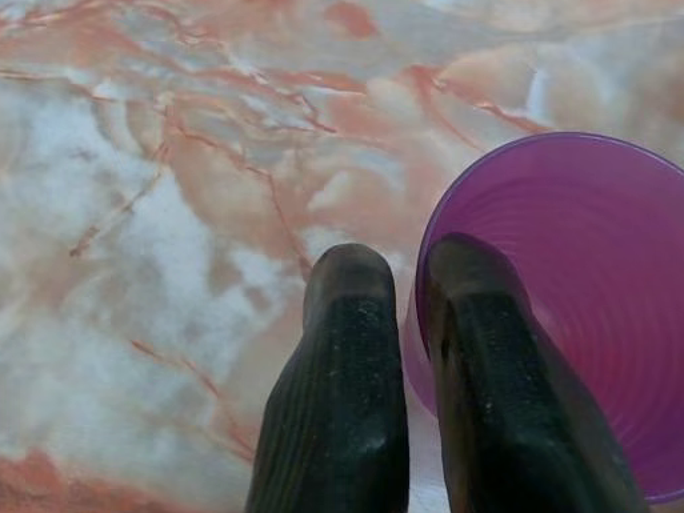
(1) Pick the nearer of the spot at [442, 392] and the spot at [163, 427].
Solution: spot at [442, 392]
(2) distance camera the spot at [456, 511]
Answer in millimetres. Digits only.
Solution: 65
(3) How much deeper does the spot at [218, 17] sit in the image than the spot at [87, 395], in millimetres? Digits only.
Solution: 73
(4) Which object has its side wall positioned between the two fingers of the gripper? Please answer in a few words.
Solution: A purple cup
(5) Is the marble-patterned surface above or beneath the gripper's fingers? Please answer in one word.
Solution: Beneath
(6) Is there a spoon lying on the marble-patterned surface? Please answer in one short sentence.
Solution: No, there is no spoon on the surface.
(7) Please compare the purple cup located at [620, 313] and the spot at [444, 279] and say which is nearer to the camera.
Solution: spot at [444, 279]
